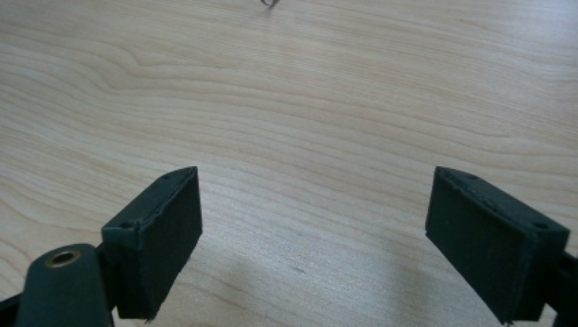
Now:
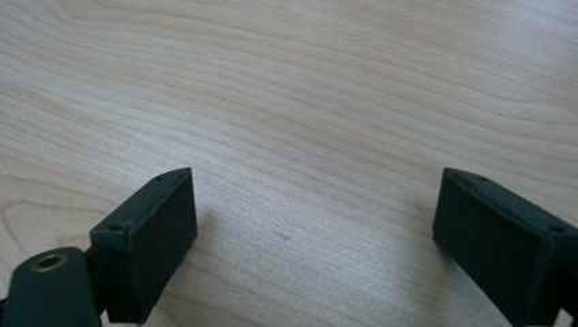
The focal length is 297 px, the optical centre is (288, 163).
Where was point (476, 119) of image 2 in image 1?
[462, 155]
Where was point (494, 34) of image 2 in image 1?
[474, 77]
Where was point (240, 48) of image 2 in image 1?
[252, 105]
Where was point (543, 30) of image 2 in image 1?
[518, 70]
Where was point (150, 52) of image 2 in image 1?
[177, 113]
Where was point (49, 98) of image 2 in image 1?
[96, 159]
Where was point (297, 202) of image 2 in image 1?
[309, 239]
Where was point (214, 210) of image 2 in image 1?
[238, 249]
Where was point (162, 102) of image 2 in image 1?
[189, 157]
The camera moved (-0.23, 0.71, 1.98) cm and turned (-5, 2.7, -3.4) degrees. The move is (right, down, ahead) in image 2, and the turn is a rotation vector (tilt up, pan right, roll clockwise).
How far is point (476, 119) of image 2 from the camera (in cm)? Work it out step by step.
In image 1: (462, 155)
Lens distortion: small
Corrected for the turn = (462, 155) rotated by (5, -2.7, 3.4) degrees = (445, 139)
Shift in x = 445 - 476 = -31 px
Pixels from centre = 445 - 288 = 157 px
Depth = (focal length * move right - pixels from centre * move ahead) / shift = (297 * (-0.23) - 157 * 1.98) / (-31) = (-68.31 - 310.86) / (-31) = -379.17 / (-31) = 12.2 cm
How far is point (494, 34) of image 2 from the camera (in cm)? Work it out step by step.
In image 1: (474, 77)
Lens distortion: small
Corrected for the turn = (474, 77) rotated by (5, -2.7, 3.4) degrees = (465, 62)
Shift in x = 465 - 494 = -29 px
Pixels from centre = 465 - 288 = 177 px
Depth = (focal length * move right - pixels from centre * move ahead) / shift = (297 * (-0.23) - 177 * 1.98) / (-29) = (-68.31 - 350.46) / (-29) = -418.77 / (-29) = 14.4 cm
